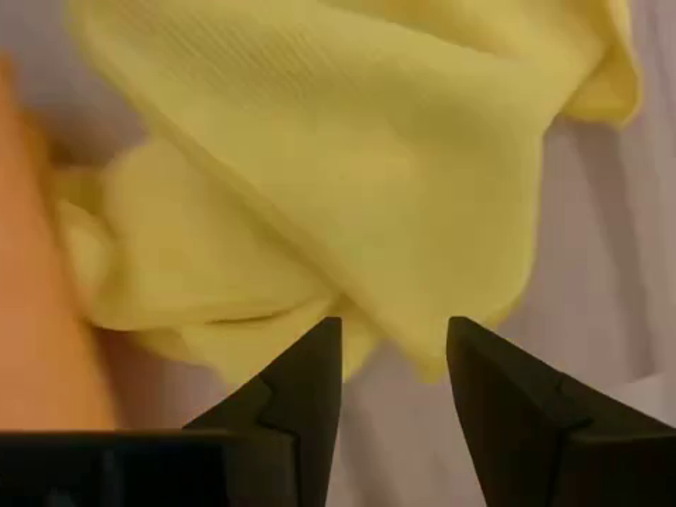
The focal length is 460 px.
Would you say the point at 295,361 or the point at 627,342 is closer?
the point at 295,361

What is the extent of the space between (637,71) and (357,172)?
0.12 meters

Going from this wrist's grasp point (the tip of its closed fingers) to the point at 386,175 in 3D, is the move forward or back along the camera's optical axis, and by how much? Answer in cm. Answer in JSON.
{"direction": "forward", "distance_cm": 5.3}

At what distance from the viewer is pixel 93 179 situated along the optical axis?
0.17m

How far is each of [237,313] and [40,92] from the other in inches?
4.33

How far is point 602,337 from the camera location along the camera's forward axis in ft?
0.64

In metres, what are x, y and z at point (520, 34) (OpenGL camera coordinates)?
(0.069, 0.082, -0.168)

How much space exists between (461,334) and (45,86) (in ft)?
0.57

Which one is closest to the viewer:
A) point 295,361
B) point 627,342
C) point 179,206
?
point 295,361

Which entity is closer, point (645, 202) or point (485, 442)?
point (485, 442)

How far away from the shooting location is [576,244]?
0.628 feet

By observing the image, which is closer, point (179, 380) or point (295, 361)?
point (295, 361)

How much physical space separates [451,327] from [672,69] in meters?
0.17

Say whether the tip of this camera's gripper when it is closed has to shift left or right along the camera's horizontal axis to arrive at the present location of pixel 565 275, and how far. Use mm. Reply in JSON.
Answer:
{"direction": "right", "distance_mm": 83}

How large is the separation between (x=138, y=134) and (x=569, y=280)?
0.19 metres

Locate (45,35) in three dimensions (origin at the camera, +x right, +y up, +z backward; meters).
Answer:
(-0.107, 0.080, -0.172)

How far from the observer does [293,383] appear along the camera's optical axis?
0.07 metres

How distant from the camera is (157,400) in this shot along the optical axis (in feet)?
0.62

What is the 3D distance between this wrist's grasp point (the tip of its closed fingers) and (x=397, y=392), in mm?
94

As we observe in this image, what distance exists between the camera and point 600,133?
0.19 m

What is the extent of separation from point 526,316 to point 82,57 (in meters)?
0.20

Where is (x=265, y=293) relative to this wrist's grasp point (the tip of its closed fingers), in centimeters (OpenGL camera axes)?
(-4.2, 0.4, -6.1)

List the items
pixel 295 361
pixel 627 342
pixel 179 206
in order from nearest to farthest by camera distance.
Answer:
pixel 295 361
pixel 179 206
pixel 627 342

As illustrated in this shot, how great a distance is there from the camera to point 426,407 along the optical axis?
0.639ft

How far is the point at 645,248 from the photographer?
19.4cm

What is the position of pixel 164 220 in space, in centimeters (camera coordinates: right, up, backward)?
(-6.2, 1.2, -16.8)

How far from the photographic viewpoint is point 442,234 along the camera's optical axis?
16.5cm
